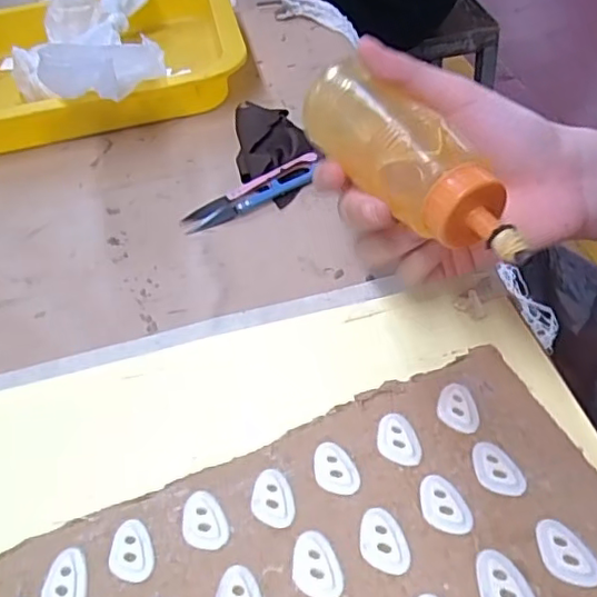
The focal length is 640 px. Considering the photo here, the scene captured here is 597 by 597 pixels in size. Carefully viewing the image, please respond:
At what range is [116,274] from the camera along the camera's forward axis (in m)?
0.379

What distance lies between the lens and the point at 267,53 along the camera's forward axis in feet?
1.711

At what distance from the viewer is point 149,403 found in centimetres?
32.1

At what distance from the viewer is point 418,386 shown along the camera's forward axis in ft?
1.019

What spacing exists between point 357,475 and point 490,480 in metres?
0.054

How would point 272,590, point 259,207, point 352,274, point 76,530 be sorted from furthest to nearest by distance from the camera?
point 259,207, point 352,274, point 76,530, point 272,590

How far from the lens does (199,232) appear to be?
0.391m

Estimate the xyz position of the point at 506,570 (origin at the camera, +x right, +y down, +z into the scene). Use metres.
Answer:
(0.075, 0.097, 0.247)

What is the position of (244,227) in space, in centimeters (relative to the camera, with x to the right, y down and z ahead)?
(-3.4, -4.5, 39.3)

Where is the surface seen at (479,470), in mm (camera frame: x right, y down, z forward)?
(75, 70, 277)

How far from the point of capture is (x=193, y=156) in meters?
0.441

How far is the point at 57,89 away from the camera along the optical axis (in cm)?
39.4

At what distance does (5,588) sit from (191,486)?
0.260ft

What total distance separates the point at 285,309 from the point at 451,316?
8.8 centimetres

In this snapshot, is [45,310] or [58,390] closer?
[58,390]

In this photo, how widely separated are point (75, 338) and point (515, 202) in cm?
23.7

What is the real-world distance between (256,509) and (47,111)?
311 millimetres

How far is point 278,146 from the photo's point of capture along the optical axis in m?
0.423

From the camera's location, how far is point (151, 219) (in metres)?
0.401

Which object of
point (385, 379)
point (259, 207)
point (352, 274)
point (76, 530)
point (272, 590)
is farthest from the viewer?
point (259, 207)

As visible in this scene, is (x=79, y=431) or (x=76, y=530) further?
(x=79, y=431)

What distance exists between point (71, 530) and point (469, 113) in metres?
0.253

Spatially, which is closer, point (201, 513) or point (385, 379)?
point (201, 513)
